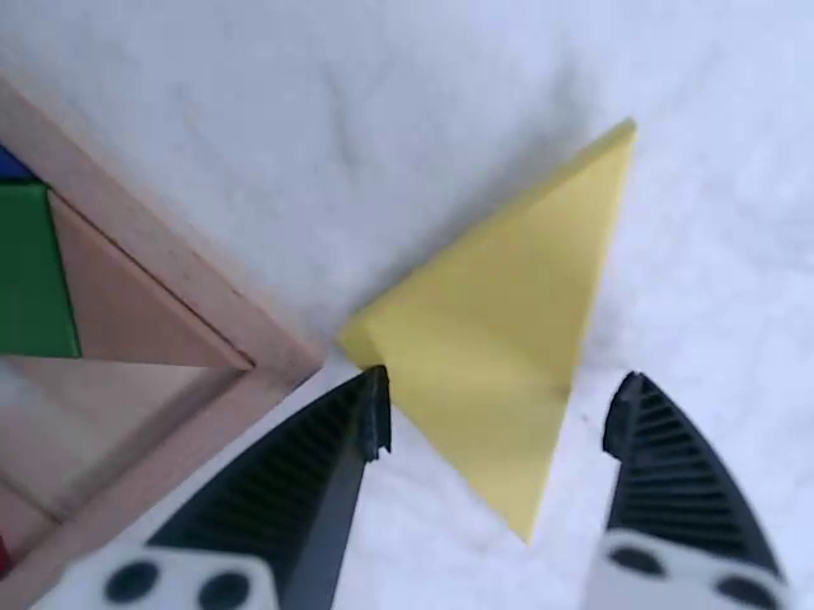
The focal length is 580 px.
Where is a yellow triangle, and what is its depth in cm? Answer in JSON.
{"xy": [509, 306], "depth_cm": 12.2}
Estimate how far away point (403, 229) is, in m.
0.121
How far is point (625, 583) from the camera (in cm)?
7.1
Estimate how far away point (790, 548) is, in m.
0.147
